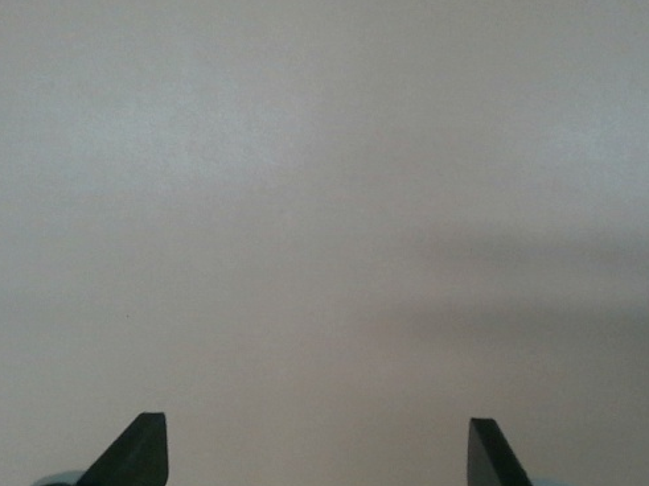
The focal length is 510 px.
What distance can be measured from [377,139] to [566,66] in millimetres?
224

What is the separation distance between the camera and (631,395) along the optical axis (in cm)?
58.2

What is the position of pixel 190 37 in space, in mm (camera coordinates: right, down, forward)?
(-146, -226, 573)

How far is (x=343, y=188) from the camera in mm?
580

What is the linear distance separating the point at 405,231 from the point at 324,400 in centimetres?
22.1

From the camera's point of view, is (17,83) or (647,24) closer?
(647,24)

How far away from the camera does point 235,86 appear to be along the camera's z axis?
0.576 m

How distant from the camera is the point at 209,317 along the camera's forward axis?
601 mm

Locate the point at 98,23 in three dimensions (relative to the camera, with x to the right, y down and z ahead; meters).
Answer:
(-0.248, -0.242, 0.577)

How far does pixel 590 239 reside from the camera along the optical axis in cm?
57.0

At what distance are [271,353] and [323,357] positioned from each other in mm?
60

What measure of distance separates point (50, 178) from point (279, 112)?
27.1 cm

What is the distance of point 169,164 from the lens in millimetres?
588

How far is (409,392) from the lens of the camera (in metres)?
0.596

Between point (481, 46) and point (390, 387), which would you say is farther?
point (390, 387)

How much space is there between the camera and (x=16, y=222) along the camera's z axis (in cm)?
60.3

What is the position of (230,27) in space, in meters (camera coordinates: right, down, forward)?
(-0.102, -0.237, 0.570)

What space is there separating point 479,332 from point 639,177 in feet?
0.827

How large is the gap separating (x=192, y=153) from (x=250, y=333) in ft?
0.707

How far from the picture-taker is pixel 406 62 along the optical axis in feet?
1.850
